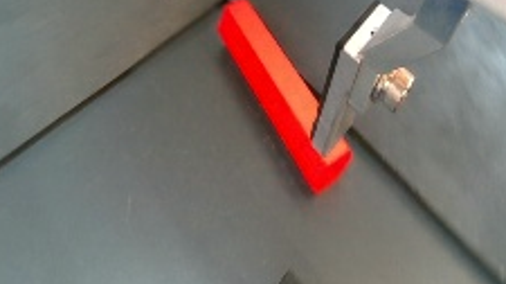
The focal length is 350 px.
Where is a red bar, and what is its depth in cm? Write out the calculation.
Position in the image: (275, 84)
Endpoints: (261, 105), (303, 80)
Apparent span = √((303 − 261)² + (105 − 80)²) = 49 px
Physical span ≈ 3.9 cm
Depth = focal length × physical span ÷ apparent span = 350 × 3.9 ÷ 49 = 27.9 cm
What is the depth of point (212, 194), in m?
0.284
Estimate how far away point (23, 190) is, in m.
0.286
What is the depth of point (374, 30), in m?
0.108
